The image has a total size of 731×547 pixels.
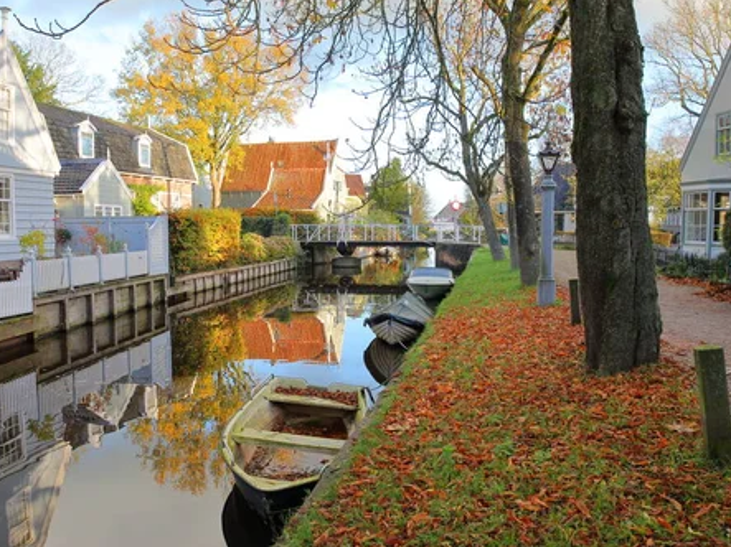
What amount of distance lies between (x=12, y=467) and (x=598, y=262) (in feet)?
27.0

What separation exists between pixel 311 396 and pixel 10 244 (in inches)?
573

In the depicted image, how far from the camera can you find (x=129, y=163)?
37.0 m

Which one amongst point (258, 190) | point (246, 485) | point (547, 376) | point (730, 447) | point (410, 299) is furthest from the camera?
point (258, 190)

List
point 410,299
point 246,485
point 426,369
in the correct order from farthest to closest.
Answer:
point 410,299, point 426,369, point 246,485

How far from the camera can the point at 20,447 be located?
33.0ft

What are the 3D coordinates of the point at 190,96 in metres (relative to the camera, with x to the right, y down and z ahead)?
(-11.37, -11.51, 43.51)

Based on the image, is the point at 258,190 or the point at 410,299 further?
the point at 258,190

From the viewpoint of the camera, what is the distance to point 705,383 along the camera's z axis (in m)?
5.10

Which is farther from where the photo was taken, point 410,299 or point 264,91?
point 264,91

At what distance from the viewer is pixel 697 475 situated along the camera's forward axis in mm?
4961

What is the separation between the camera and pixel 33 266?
17258mm

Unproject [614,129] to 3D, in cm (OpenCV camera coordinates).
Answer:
(261, -151, 727)

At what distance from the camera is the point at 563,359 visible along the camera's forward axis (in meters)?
8.80

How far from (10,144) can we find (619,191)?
18966mm

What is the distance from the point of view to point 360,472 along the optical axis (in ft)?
20.3

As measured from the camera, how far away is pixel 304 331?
21.7 meters

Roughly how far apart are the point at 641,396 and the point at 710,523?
8.19 feet

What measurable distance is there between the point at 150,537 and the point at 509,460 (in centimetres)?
412

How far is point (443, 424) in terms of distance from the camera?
710cm

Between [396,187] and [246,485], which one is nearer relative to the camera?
[246,485]

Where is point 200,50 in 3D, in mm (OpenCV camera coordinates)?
(-1906, -2577, 7747)

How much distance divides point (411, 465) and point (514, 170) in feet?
38.4
